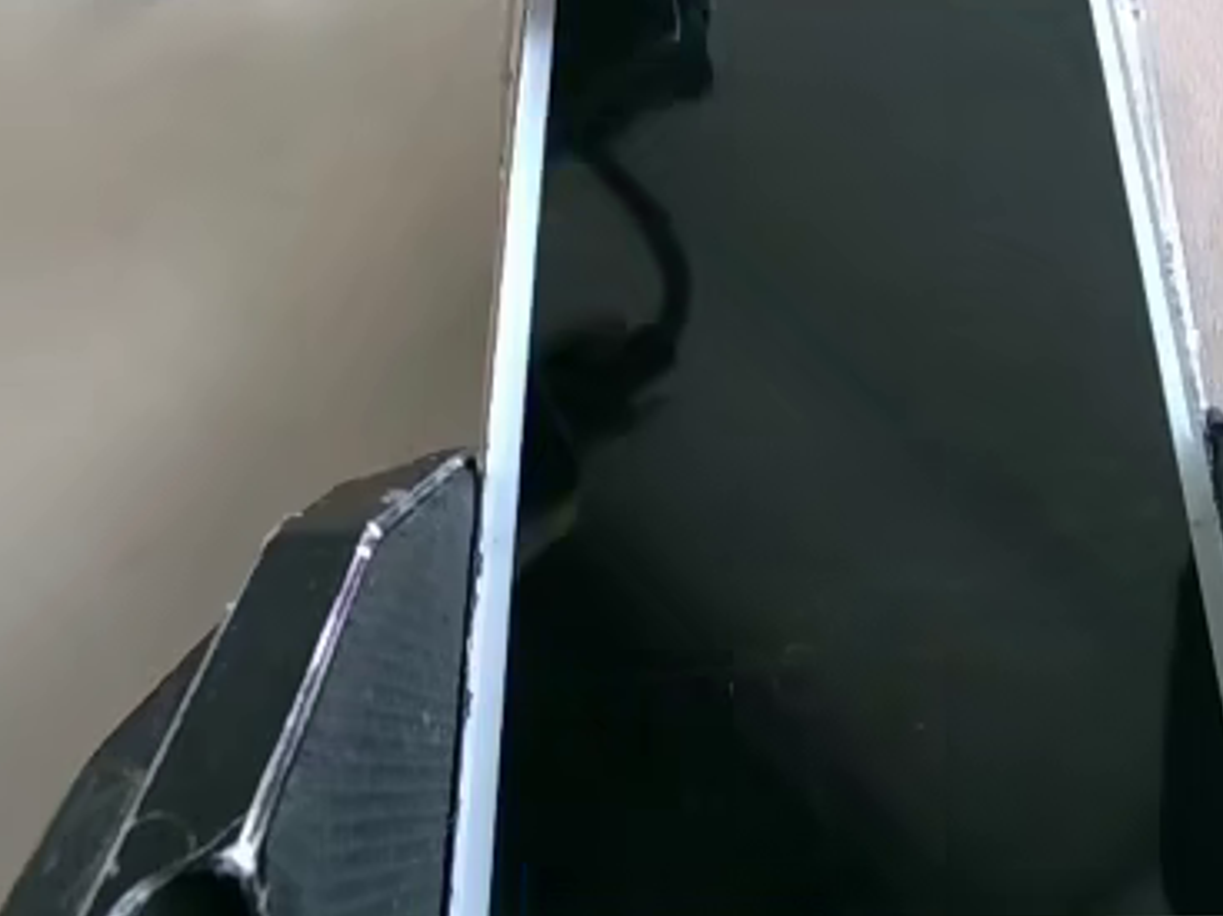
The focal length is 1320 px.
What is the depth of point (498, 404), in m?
0.11
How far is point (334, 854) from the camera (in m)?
0.07
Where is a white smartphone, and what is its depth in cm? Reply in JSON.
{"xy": [871, 851], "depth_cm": 8.7}
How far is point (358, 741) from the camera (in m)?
0.07
